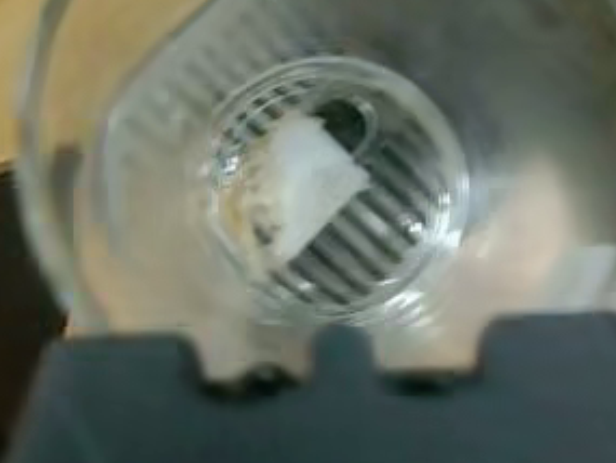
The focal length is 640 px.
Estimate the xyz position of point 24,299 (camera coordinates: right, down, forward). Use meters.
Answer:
(-0.043, 0.010, 0.099)

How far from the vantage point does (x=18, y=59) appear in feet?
0.577

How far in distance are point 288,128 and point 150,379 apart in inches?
4.02

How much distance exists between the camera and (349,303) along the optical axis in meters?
0.149

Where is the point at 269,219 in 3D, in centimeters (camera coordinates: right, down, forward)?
(-0.9, -0.3, 15.0)

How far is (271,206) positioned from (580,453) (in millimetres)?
108

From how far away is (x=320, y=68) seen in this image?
0.149 meters

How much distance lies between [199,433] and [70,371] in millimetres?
14

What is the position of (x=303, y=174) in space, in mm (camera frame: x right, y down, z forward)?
(-1, -14, 150)

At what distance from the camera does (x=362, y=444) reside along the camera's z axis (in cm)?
4.9

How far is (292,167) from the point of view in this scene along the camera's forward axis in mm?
150

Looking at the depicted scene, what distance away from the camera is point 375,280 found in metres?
0.149

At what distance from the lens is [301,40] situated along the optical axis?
150 millimetres

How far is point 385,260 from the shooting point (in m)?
0.150

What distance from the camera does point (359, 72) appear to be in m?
0.148
